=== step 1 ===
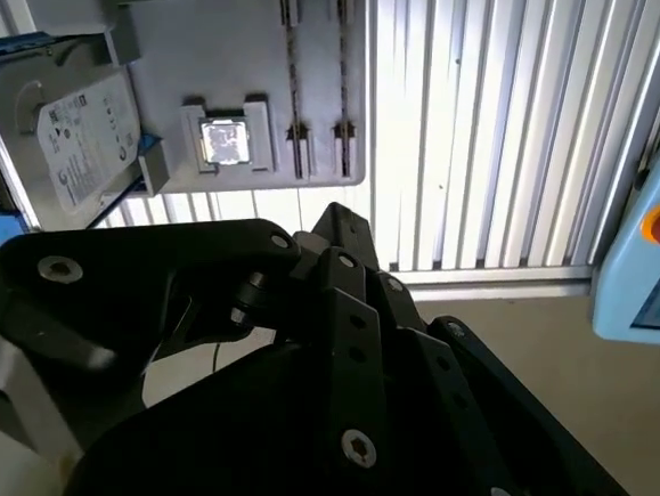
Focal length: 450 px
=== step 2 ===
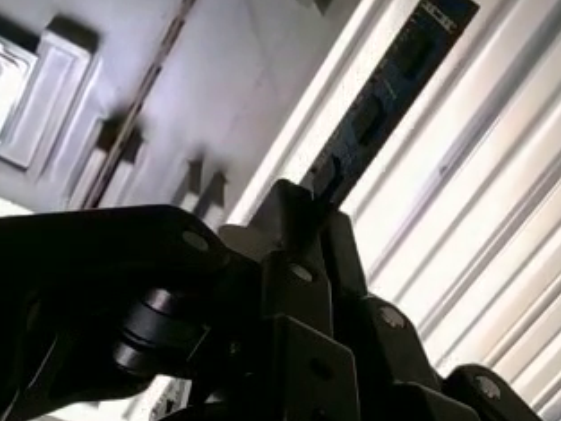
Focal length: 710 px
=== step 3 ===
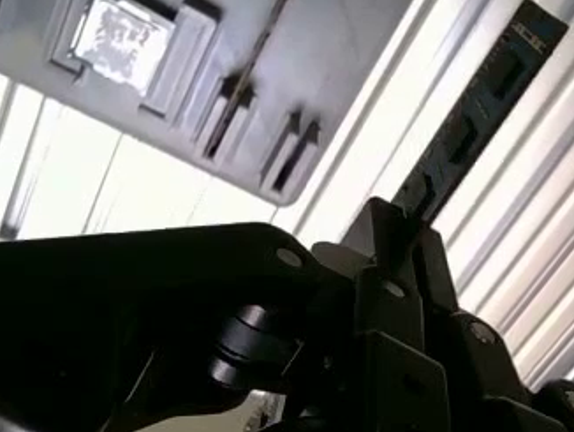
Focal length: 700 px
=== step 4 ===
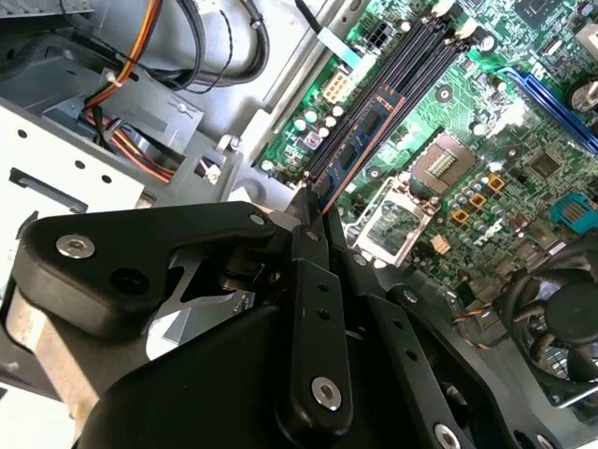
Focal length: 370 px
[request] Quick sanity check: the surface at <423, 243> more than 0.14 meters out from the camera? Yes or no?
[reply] Yes.
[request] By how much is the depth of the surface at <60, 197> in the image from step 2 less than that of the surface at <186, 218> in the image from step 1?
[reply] 0.122 meters.
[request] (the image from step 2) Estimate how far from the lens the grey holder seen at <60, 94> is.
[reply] Approx. 0.247 meters.
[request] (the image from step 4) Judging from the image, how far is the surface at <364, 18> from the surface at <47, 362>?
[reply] Approx. 0.248 meters.
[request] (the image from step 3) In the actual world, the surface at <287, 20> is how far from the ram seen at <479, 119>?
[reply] Approx. 0.205 meters.
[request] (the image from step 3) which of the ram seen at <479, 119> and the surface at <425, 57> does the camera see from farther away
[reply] The surface at <425, 57>.
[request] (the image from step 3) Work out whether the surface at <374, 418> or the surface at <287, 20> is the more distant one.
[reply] The surface at <287, 20>.
